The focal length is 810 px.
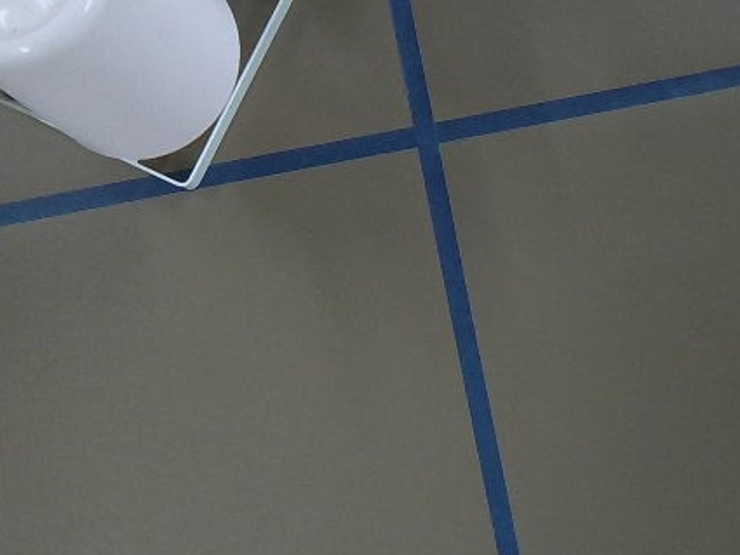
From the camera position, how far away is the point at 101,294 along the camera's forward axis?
39.1 cm

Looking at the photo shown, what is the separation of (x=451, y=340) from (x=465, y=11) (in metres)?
0.157

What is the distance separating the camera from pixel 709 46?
1.231 feet

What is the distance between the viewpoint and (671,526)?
37.9cm

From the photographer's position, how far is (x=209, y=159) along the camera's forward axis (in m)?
0.386

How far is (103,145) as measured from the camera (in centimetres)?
28.7

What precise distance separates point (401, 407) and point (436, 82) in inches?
6.12

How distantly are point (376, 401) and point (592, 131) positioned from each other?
0.165 metres

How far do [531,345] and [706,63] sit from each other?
160 mm

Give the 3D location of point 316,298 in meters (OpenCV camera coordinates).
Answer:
(-0.025, 0.010, 0.386)

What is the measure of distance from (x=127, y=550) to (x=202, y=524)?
0.037m

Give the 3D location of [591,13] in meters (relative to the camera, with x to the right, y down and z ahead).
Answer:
(0.106, -0.127, 0.378)

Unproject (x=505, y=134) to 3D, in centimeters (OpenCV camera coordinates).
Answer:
(6.5, -6.8, 38.1)

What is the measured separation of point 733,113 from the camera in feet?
1.230

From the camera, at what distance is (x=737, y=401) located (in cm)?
37.6

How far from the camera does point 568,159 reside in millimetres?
379

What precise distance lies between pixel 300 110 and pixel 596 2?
0.151 metres

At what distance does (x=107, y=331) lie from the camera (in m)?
0.391
